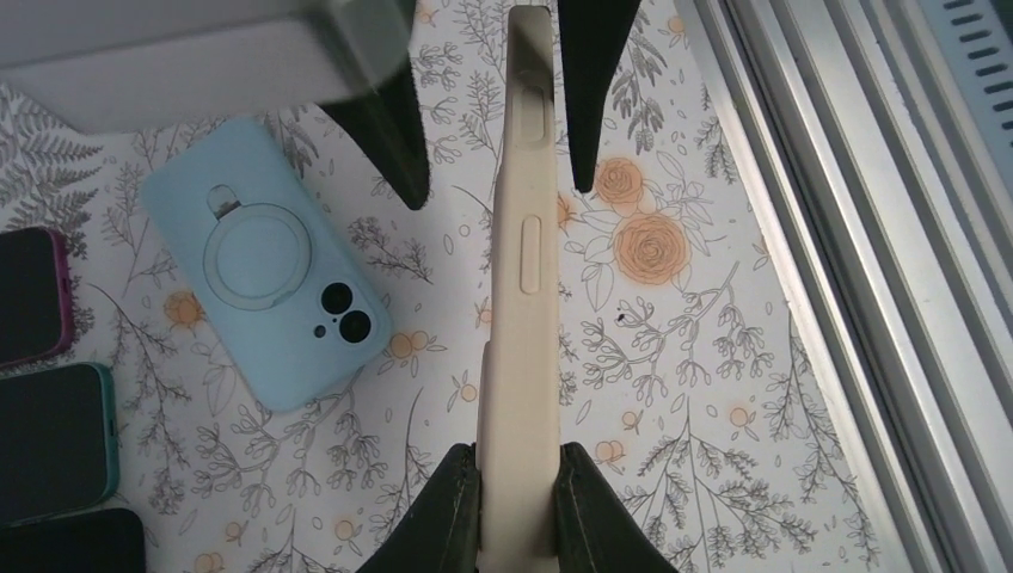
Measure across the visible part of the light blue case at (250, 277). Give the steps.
Actual size ~ 7.6 cm
Edge pixels: (205, 307), (331, 225)
Size in pixels = sqrt((331 - 205)**2 + (307 - 225)**2) = 150 px
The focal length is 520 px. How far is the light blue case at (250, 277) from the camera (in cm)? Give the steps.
Depth = focal length * actual size / size in pixels = 520 * 7.6 / 150 = 26.3 cm
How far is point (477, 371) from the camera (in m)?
0.264
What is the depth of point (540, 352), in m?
0.087
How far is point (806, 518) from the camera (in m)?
0.250
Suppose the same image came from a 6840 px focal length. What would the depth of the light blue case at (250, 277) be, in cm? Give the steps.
Depth = focal length * actual size / size in pixels = 6840 * 7.6 / 150 = 346.6 cm
